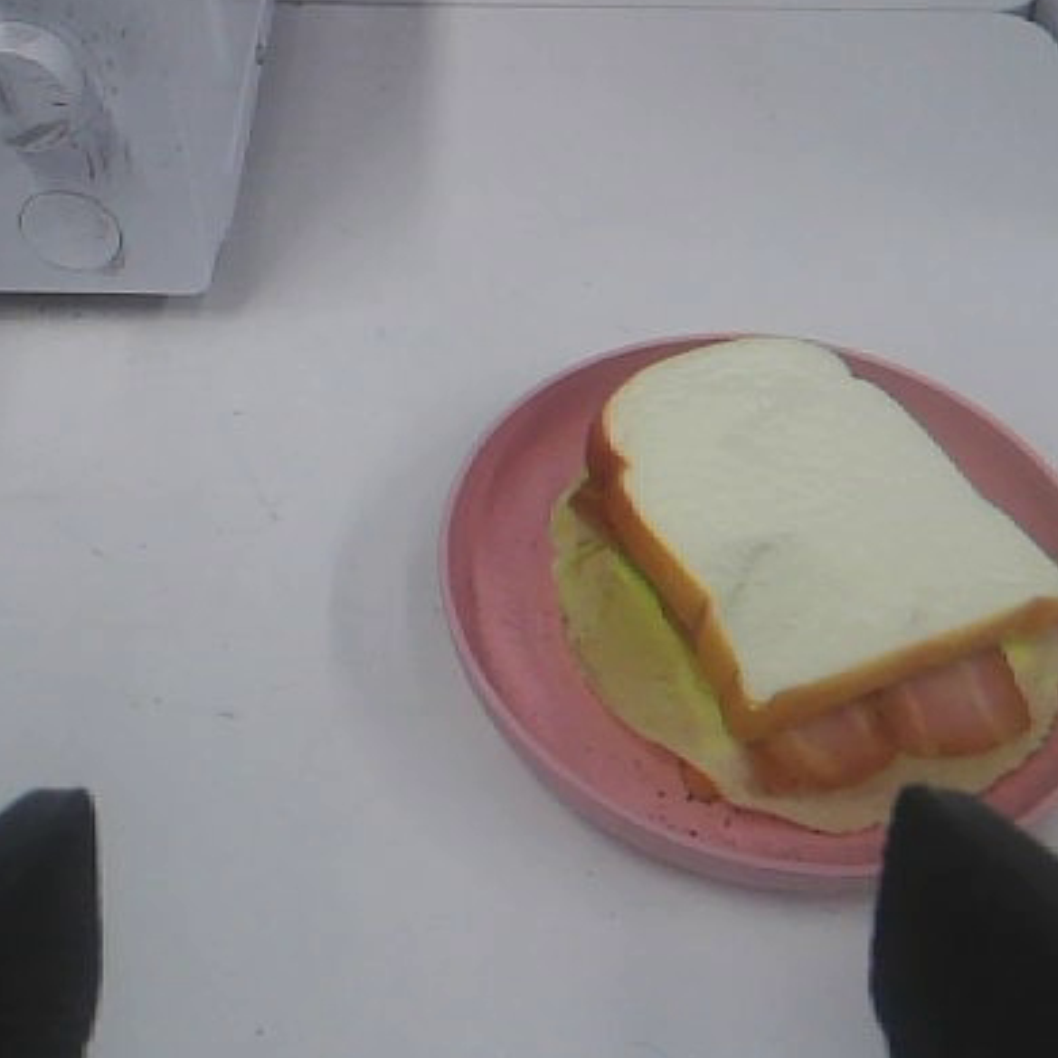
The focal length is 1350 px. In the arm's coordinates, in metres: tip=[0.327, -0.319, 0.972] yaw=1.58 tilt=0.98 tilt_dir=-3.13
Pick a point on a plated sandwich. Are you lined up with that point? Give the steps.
Plated sandwich: at (817, 546)
Spot straight below the gripper: below the image
Gap right in the image ≈ 0.102 m
Gap up in the image ≈ 0.182 m
Image right, in the arm's axes = (cos(yaw), sin(yaw)) = (cos(1.58), sin(1.58)) = (-0.009, 1.000)
Image up, in the arm's axes = (-sin(yaw), cos(yaw)) = (-1.000, -0.009)
Move = gap right * image right + gap up * image up = 0.102 * (-0.009, 1.000) + 0.182 * (-1.000, -0.009) = (-0.183, 0.100) m
New position = tip + move = (0.327, -0.319) + (-0.183, 0.100) = (0.144, -0.219) m
Distance to move = sqrt((-0.183)^2 + 0.100^2) = 0.209 m
Lined up (within 0.02 m)? 0.209 >= 0.02, so no
